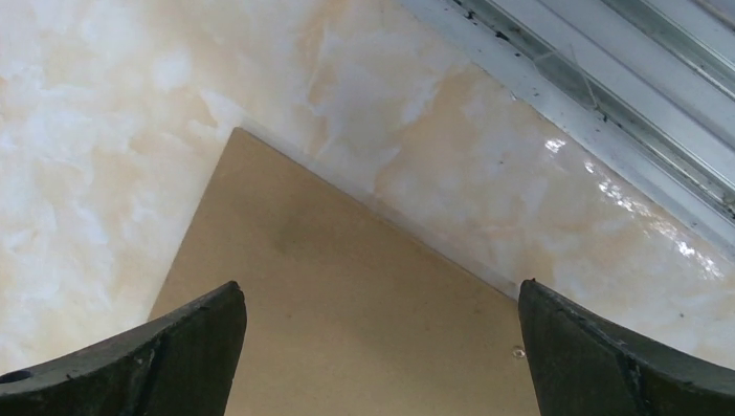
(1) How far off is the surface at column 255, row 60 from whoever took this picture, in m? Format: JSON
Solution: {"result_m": 0.165}
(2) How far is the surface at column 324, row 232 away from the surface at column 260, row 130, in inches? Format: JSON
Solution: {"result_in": 1.7}
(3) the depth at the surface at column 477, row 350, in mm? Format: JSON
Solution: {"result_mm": 157}
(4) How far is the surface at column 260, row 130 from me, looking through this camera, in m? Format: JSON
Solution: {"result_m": 0.169}
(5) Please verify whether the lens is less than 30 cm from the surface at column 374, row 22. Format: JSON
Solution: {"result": true}
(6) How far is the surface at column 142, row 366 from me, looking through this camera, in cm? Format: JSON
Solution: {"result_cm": 8.7}
